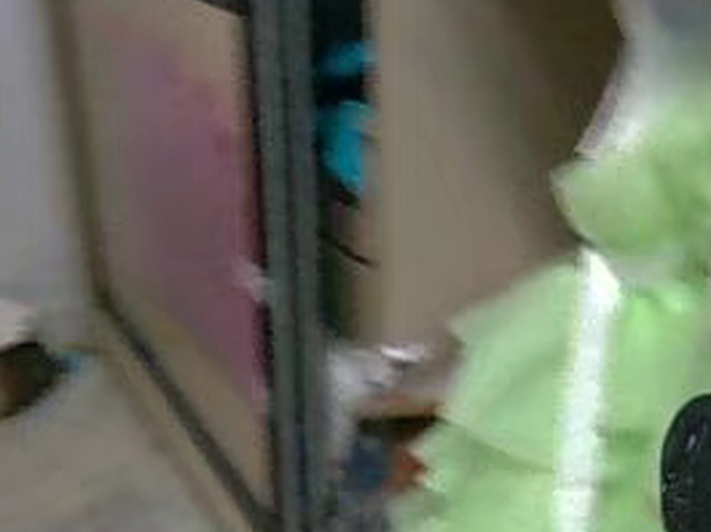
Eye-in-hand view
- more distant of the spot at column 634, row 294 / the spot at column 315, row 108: spot at column 315, row 108
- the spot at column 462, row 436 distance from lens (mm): 846
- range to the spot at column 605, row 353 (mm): 751
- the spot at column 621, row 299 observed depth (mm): 747
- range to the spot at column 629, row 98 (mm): 719
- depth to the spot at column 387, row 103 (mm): 1068
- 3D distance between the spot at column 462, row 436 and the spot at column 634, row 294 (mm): 186
